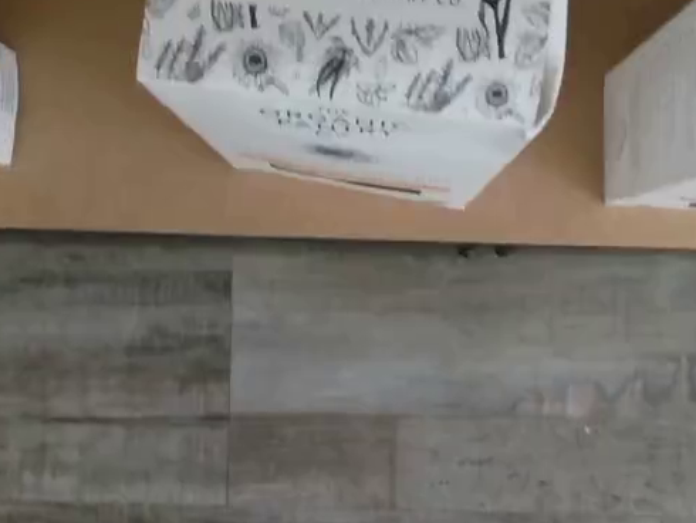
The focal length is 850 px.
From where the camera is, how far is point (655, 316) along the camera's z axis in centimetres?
49.6

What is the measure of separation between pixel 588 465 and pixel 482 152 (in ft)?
0.890

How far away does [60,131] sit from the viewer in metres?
0.435

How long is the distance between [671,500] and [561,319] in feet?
0.386

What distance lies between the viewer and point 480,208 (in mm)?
430

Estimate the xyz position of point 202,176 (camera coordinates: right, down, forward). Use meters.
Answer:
(-0.074, -0.043, 0.433)

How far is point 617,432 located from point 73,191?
1.073ft

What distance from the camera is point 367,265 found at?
1.652 ft

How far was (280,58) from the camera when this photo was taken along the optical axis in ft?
0.815

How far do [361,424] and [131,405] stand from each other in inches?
5.34

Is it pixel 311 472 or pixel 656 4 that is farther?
pixel 311 472

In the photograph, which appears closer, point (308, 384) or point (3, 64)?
point (3, 64)

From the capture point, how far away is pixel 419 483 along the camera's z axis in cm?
49.5

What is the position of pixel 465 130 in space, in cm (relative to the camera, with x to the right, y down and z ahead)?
(3.6, -4.0, 26.0)

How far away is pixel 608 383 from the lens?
19.48 inches

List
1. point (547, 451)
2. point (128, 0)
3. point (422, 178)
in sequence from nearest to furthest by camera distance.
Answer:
point (422, 178), point (128, 0), point (547, 451)

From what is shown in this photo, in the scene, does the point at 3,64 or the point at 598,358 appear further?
the point at 598,358

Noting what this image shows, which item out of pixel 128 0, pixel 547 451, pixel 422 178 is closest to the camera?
pixel 422 178

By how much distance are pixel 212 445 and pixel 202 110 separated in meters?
0.268

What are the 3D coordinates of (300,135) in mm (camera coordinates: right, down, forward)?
(-16, -43, 292)

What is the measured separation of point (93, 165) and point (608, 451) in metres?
0.324

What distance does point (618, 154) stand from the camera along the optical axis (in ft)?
1.324

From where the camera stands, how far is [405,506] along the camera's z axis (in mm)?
495
